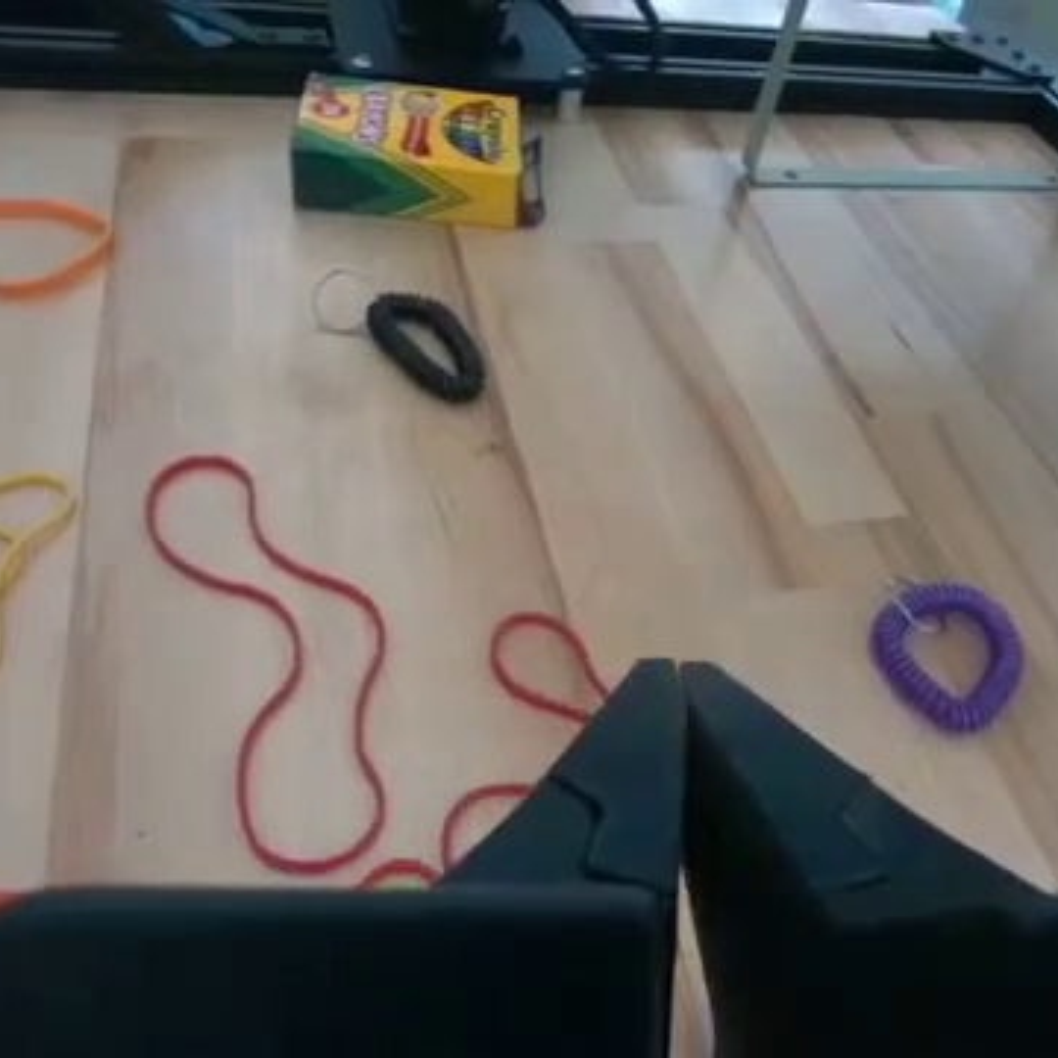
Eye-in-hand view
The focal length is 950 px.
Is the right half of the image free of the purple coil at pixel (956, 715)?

no

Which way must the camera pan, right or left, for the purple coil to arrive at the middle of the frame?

right

